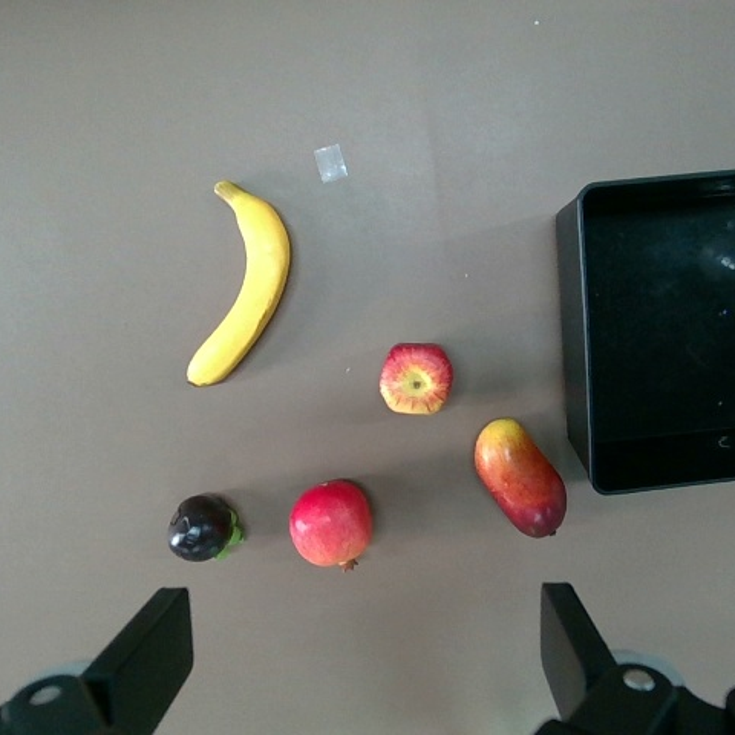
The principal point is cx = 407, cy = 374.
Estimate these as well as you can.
Question: Provide the 3D position vector of the banana in the camera's frame, axes x right, y down, z forward, in centimeters.
Answer: [-14.4, -7.6, 52.8]

Question: The apple's position minus the fingertip position, in camera axes x right, y down, z forward, units of centimeters: what is it?
Answer: [1.9, -5.8, 35.1]

